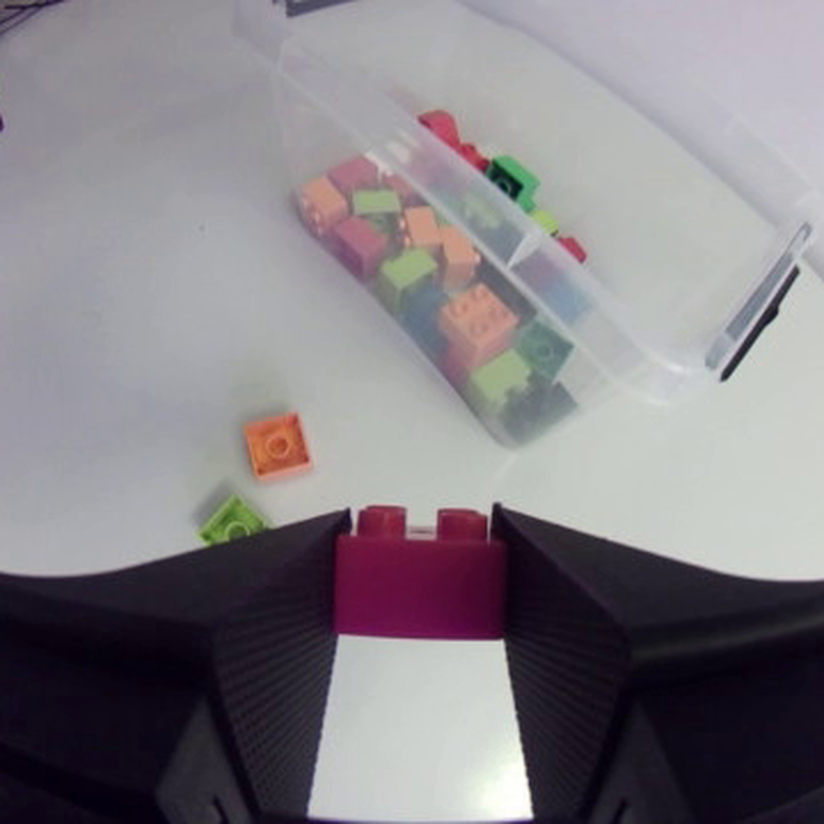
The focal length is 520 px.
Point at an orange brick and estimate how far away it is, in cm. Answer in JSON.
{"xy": [278, 440], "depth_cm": 28.0}
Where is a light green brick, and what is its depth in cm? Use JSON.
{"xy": [232, 516], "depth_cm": 26.6}
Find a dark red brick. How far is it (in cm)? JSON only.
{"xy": [420, 571], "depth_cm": 9.0}
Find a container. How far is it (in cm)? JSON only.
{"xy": [722, 195], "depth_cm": 24.8}
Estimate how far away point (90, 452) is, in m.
0.274
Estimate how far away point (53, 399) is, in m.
0.282
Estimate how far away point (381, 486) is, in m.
0.294
